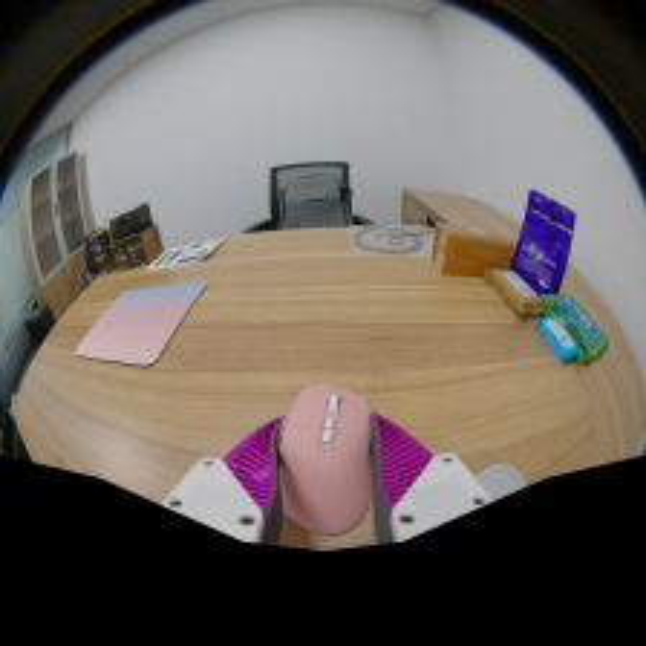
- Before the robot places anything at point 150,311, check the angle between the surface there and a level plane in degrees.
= 1
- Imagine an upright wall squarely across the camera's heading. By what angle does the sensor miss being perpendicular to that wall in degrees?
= 51
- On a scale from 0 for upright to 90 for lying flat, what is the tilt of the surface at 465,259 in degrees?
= 3
